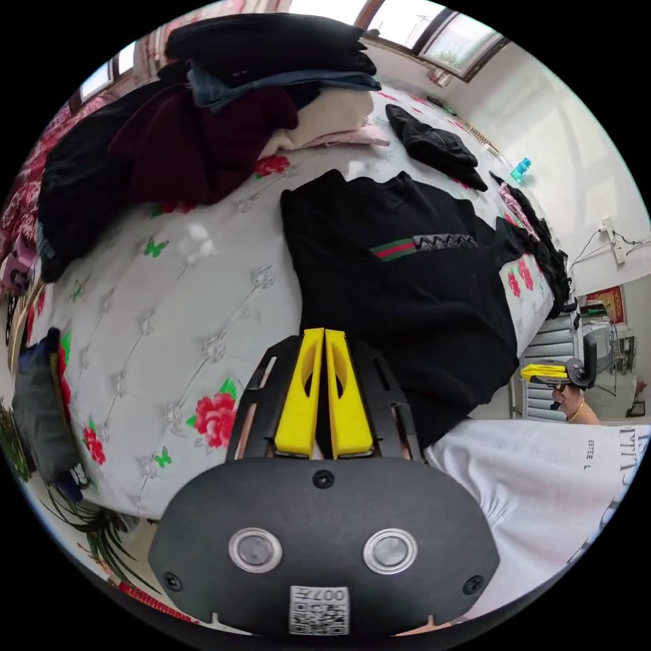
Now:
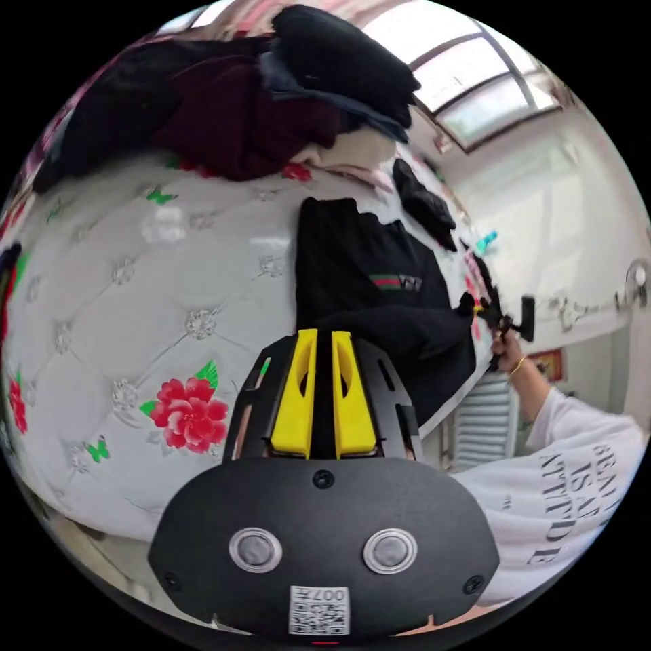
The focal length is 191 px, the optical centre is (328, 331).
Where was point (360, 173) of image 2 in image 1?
[343, 138]
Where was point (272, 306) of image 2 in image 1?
[271, 316]
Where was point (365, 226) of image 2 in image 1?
[360, 193]
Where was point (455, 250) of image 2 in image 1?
[485, 188]
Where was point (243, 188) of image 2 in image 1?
[223, 206]
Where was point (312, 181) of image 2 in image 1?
[291, 167]
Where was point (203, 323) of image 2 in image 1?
[215, 348]
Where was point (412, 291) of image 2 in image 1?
[432, 251]
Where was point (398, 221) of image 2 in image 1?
[403, 173]
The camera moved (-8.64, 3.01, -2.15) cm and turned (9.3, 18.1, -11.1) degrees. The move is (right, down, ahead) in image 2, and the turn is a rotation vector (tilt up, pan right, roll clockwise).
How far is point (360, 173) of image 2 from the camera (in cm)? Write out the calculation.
Match in image 1: (343, 138)
Lens distortion: too large to triangulate
Depth ≈ 44.2 cm
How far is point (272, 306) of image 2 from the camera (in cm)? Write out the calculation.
Match in image 1: (271, 316)
Lens distortion: small
Without the rotation = (271, 316) rotated by (-9.3, -18.1, 11.1) degrees = (198, 328)
Shift in x = 198 - 272 = -74 px
Pixels from centre = 198 - 328 = -130 px
Depth = (focal length · move right - pixels from centre · move ahead) / shift = (191 · (-8.64) - (-130) · (-2.15)) / (-74) = (-1650.24 - 279.5) / (-74) = -1929.74 / (-74) = 26.1 cm
